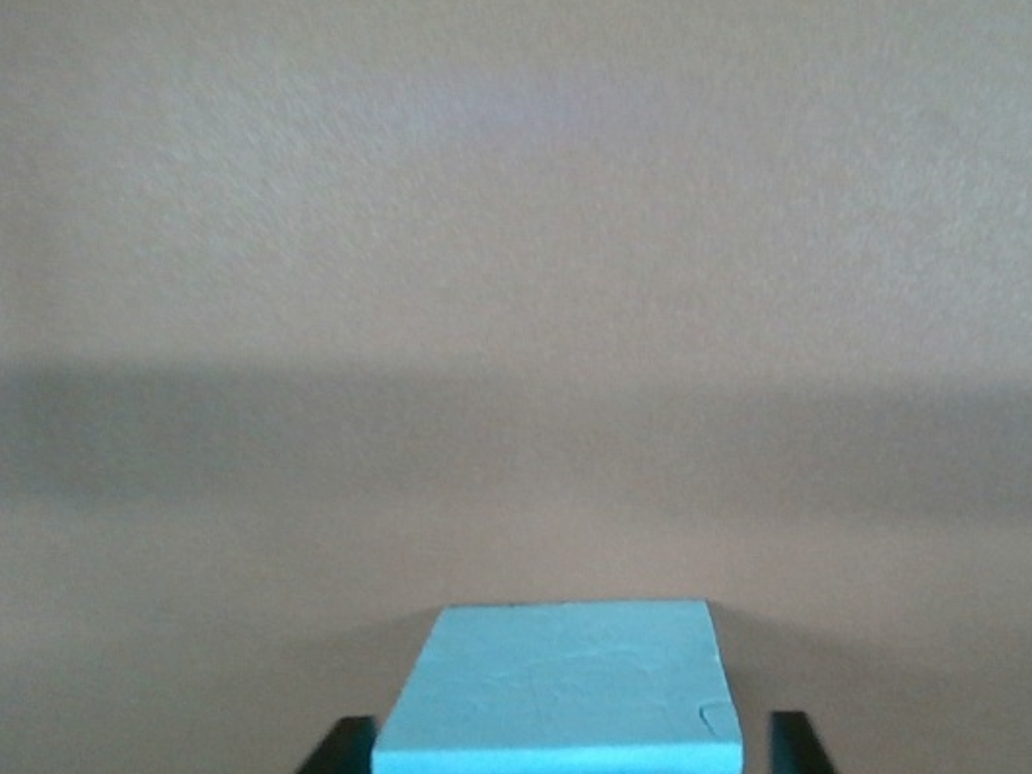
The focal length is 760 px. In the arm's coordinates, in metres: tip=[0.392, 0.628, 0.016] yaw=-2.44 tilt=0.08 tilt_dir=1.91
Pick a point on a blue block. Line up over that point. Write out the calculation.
Blue block: pixel (558, 765)
Where the gripper would land: (576, 730)
Gap right in the image ≈ 0.001 m
Gap up in the image ≈ 0.016 m (as if seen from straight overhead; perspective puts the point's pixel below the landing spot)
Image right, in the arm's axes = (cos(yaw), sin(yaw)) = (cos(-2.44), sin(-2.44)) = (-0.764, -0.645)
Image up, in the arm's axes = (-sin(yaw), cos(yaw)) = (0.645, -0.764)
Move = gap right × image right + gap up × image up = 0.001 × (-0.764, -0.645) + 0.016 × (0.645, -0.764) = (0.010, -0.013) m
New position = tip + move = (0.392, 0.628) + (0.010, -0.013) = (0.402, 0.615) m
Length of the move = √(0.010² + (-0.013)²) = 0.016 m
Lined up before moving (within 0.02 m)? 0.016 < 0.02, so yes
